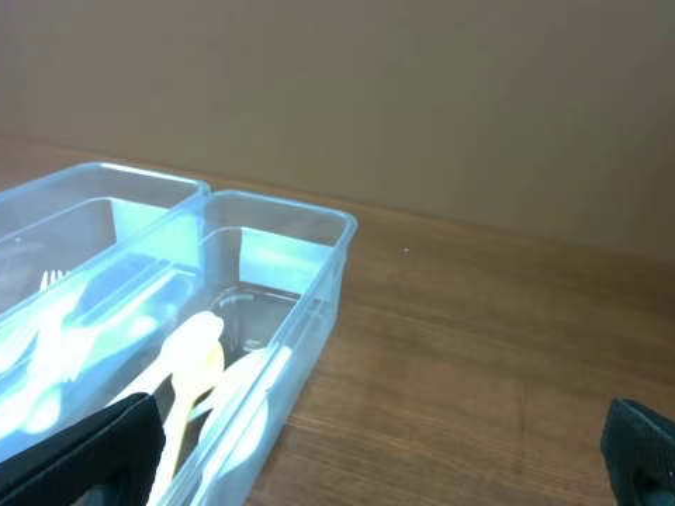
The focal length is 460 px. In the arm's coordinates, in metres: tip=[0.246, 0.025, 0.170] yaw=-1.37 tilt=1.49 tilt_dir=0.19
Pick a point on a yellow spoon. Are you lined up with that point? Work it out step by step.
Yellow spoon: at (197, 374)
Going straight down, the gripper lands: below the image
Error right in the image ~ -0.112 m
Error up in the image ~ 0.172 m
Image right, in the arm's axes = (cos(yaw), sin(yaw)) = (cos(-1.37), sin(-1.37)) = (0.199, -0.980)
Image up, in the arm's axes = (-sin(yaw), cos(yaw)) = (0.980, 0.199)
Move = error right * image right + error up * image up = -0.112 * (0.199, -0.980) + 0.172 * (0.980, 0.199) = (0.146, 0.144) m
New position = tip + move = (0.246, 0.025) + (0.146, 0.144) = (0.392, 0.169) m
Distance to move = sqrt(0.146**2 + 0.144**2) = 0.205 m
Lined up (within 0.02 m)? 0.205 >= 0.02, so no
